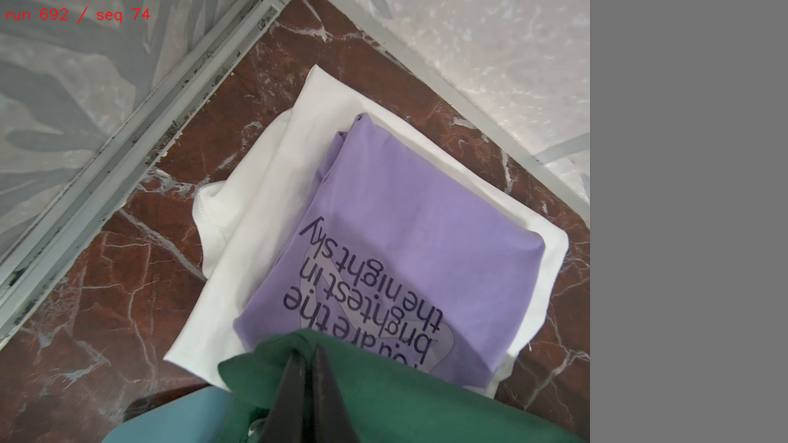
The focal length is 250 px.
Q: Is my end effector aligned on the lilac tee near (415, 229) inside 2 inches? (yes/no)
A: no
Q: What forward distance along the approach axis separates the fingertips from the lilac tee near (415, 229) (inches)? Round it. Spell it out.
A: four inches
